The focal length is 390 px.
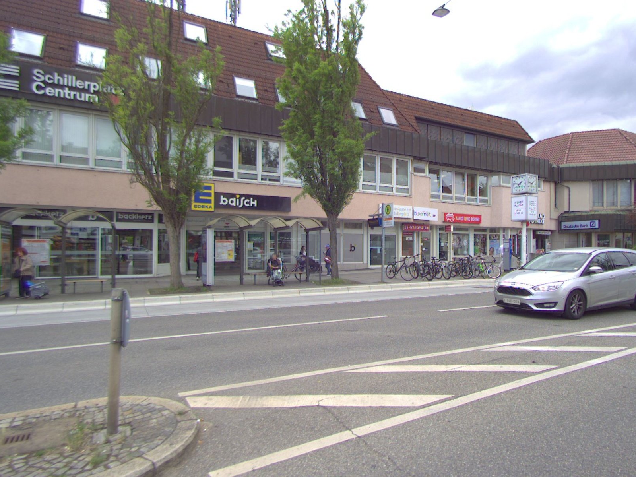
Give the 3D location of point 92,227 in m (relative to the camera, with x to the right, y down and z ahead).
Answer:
(-10.27, -0.45, 18.43)

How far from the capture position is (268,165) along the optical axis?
85.9ft

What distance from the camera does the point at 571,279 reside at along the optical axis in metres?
8.02

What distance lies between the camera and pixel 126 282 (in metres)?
16.4

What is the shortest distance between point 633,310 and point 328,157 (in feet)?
34.1

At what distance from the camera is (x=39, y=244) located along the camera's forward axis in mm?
13637

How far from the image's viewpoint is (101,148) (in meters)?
17.9

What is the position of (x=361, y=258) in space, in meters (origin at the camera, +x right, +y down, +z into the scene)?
(2.79, 1.25, 24.81)

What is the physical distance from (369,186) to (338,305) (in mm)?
15024

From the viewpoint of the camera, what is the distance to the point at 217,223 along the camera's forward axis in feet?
71.4

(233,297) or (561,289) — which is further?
(233,297)

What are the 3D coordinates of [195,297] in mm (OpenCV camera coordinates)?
(-3864, 1793, 12602)

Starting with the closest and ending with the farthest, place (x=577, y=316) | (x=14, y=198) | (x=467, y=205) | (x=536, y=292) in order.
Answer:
(x=577, y=316)
(x=536, y=292)
(x=14, y=198)
(x=467, y=205)

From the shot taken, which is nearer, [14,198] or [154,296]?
[154,296]

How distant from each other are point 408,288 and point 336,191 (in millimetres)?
4799

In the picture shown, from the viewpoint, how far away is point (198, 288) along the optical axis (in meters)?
14.4

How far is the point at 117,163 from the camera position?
59.7 feet

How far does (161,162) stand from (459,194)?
851 inches

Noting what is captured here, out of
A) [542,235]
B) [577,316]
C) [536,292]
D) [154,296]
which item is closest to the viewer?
[577,316]

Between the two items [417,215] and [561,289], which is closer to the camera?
[561,289]

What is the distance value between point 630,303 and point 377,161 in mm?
16404

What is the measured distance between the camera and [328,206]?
16.7 meters

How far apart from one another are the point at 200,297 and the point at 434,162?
20.3 m
